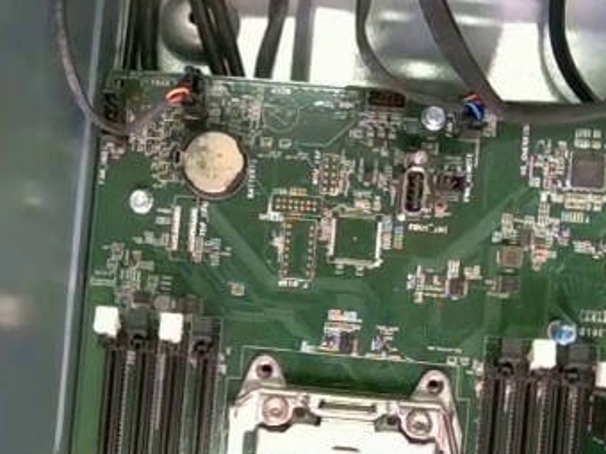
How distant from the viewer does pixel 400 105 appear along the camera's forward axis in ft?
0.764

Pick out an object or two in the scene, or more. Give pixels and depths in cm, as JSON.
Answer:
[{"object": "cpu cover", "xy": [335, 428], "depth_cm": 22.1}]

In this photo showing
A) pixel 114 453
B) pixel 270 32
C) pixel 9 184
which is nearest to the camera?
pixel 9 184

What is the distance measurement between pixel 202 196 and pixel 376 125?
0.205 feet

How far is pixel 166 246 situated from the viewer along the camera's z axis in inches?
9.27

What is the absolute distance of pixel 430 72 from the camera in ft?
0.829

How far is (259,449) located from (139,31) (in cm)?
15.2

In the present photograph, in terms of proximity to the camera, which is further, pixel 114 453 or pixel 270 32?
pixel 270 32

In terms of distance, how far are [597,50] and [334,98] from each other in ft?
0.311

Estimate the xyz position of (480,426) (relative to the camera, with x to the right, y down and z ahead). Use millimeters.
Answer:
(57, 65, 225)

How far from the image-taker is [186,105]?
229 mm

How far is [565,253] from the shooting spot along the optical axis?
23.2 cm

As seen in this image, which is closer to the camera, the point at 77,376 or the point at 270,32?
the point at 77,376

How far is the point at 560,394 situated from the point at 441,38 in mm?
117

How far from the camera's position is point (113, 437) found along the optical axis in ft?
0.738

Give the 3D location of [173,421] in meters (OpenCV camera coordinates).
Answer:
(-0.042, 0.064, 0.226)

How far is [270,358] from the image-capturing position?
0.229 meters

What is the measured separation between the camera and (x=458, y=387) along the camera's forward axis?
9.00 inches
